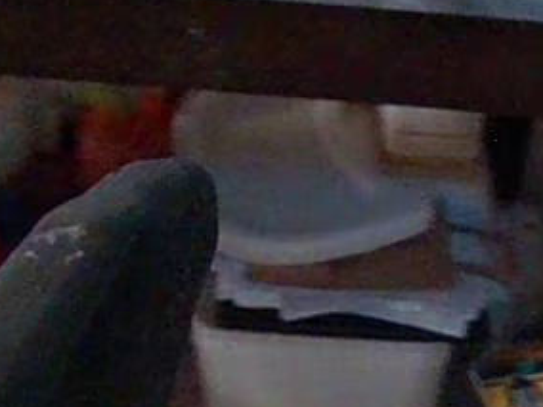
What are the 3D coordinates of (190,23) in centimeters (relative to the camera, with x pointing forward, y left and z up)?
(49.0, 4.9, 11.2)

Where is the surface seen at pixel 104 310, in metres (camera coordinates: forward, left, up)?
(0.072, 0.014, -0.009)

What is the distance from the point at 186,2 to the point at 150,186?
0.41 meters

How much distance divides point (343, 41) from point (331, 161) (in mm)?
524

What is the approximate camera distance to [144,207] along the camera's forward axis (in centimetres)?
8.3

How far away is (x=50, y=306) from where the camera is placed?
0.07 metres

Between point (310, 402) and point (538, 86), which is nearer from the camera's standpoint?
point (538, 86)

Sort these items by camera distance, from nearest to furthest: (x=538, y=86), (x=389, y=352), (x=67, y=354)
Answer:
(x=67, y=354) → (x=538, y=86) → (x=389, y=352)

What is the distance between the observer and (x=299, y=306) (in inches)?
34.12

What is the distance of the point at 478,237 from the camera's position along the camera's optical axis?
3.015ft

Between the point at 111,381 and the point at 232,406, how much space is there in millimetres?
930

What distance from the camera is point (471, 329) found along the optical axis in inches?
34.52

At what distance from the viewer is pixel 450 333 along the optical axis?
859 mm

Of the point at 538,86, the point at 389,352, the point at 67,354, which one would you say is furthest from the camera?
the point at 389,352

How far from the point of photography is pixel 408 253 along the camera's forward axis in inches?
35.51

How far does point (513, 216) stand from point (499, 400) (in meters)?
0.29

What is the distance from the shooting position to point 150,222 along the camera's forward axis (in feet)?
0.27

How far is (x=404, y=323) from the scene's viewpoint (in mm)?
871

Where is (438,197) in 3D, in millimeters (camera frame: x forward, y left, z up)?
(947, -209, 7)

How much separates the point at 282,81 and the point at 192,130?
22.16 inches

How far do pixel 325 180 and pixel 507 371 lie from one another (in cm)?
32.4
